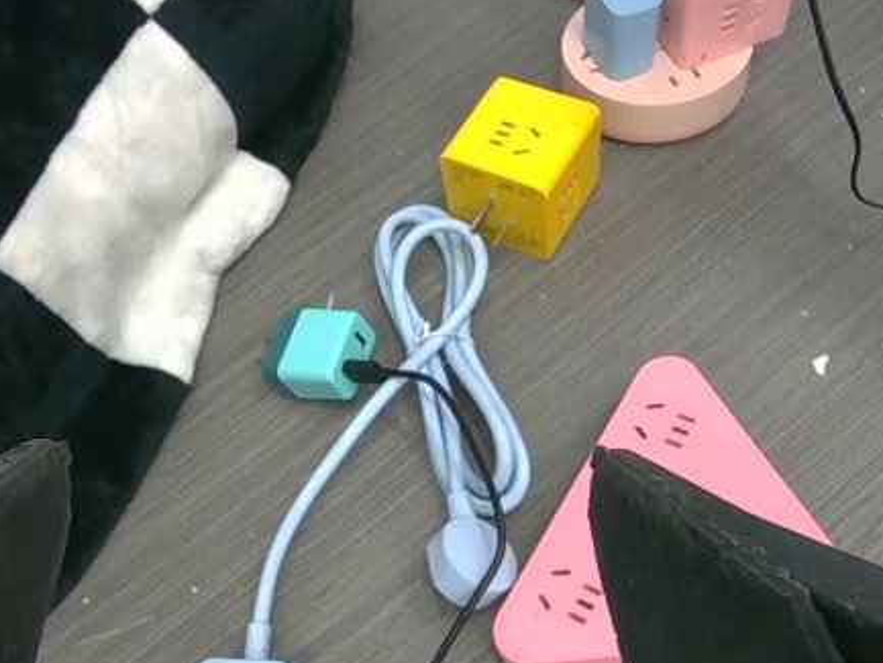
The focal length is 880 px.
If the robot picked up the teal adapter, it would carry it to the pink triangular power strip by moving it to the right in the frame.
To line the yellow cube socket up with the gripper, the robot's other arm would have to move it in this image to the left.
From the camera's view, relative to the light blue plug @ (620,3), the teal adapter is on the left.
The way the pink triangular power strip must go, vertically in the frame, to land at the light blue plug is up.
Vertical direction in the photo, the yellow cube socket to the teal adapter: down.
